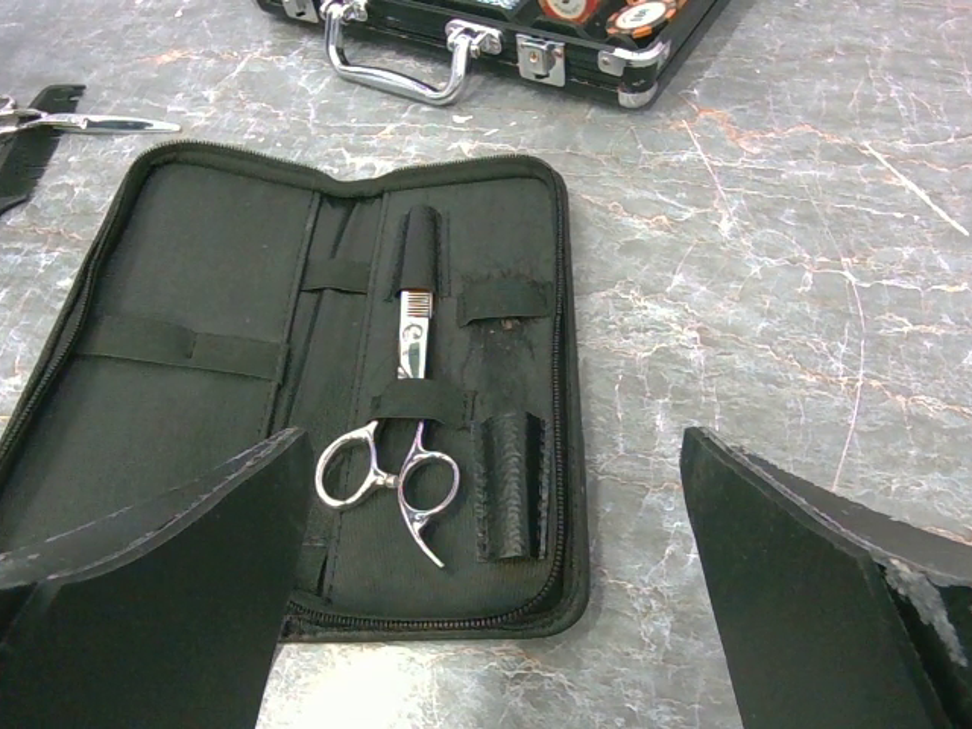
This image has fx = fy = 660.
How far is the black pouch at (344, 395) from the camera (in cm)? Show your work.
Actual size ≈ 20.6 cm
Opposite edges: (31, 381), (579, 406)
Size in the image = √((579 − 31)² + (406 − 381)²) = 549 px
Depth = focal length × actual size / size in the image = 660 × 20.6 / 549 = 24.8 cm
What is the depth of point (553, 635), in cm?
20.7
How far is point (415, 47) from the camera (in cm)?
39.9
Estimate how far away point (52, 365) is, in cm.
24.8
